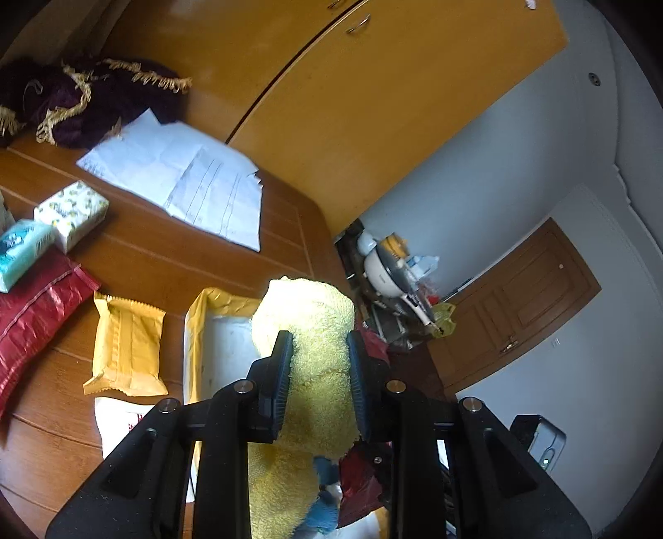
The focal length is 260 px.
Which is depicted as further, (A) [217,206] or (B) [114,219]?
(A) [217,206]

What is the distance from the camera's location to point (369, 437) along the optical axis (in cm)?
6.2

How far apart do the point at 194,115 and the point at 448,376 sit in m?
2.882

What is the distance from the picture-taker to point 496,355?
2018mm

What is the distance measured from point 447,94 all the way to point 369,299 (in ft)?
3.168

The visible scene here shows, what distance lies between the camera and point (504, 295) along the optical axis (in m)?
2.116

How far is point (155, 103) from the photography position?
1.010 feet

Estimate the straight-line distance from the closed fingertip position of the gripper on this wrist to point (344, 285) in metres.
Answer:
0.352

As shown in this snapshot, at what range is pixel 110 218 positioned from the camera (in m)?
0.199

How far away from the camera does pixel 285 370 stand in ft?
0.298

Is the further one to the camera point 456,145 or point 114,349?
point 456,145

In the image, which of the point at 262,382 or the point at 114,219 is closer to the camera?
the point at 262,382

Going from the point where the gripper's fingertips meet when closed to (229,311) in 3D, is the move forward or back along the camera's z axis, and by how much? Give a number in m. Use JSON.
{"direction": "forward", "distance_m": 0.084}

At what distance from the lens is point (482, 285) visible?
231.2 cm

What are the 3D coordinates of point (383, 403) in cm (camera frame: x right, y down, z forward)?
(2.0, 4.2, 7.2)

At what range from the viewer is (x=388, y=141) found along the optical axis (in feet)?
1.826

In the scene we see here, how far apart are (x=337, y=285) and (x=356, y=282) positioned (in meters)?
0.762

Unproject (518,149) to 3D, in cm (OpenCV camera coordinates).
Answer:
(139.4, -85.6, 123.1)

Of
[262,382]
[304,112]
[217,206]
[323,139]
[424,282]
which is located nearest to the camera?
[262,382]

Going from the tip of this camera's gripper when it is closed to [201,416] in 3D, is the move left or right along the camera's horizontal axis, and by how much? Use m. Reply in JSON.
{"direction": "left", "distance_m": 0.037}

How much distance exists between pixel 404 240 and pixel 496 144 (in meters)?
0.928

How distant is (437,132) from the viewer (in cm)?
54.8

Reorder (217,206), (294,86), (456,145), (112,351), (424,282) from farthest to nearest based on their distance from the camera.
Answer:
(424,282) → (456,145) → (294,86) → (217,206) → (112,351)

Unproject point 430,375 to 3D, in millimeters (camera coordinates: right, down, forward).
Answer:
(1119, 1038, 2246)

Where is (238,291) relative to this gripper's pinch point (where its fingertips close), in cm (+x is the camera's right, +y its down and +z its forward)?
(-9.3, -1.2, 15.4)

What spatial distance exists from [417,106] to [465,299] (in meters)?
2.437

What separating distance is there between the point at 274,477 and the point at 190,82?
0.557m
